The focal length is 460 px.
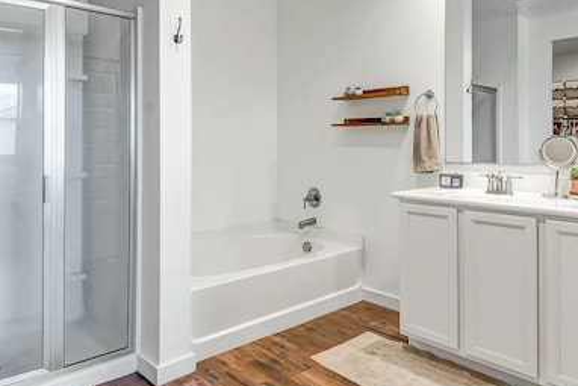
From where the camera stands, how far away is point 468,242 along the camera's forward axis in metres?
2.31

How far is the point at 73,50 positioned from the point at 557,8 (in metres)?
2.63

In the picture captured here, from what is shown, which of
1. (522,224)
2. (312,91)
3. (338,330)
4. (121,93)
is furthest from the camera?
(312,91)

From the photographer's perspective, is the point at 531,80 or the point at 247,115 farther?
the point at 247,115

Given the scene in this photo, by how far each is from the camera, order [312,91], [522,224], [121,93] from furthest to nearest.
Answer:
[312,91] > [121,93] > [522,224]

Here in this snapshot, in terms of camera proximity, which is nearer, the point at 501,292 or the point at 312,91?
the point at 501,292

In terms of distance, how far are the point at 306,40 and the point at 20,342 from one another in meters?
2.91

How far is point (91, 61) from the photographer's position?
2427mm

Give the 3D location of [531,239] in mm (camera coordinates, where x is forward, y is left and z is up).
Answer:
(2057, -1112, -211)

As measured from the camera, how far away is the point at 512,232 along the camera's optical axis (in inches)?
83.7

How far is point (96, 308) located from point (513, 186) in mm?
2444

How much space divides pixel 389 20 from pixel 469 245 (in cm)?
177

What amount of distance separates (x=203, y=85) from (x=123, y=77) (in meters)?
1.34

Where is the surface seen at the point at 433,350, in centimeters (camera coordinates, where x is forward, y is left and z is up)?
(260, -81, -87)

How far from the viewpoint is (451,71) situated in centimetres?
289

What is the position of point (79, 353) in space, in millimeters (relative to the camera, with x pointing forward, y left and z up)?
(2459, 1050, -798)

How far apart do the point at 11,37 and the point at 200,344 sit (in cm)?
185

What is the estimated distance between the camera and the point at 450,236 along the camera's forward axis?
238 centimetres

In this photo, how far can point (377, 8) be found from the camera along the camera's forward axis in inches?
128

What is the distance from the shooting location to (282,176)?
4.22m

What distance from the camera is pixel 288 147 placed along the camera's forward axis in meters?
4.13

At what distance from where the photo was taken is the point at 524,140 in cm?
260

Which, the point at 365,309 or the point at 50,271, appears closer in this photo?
the point at 50,271
